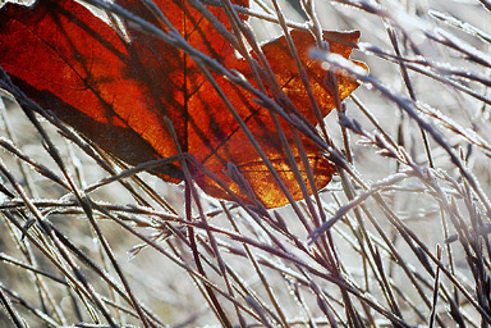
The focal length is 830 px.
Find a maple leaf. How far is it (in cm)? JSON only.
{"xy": [171, 78], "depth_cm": 20.7}
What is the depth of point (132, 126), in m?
0.207
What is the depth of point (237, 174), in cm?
20.7
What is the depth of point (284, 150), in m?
0.204
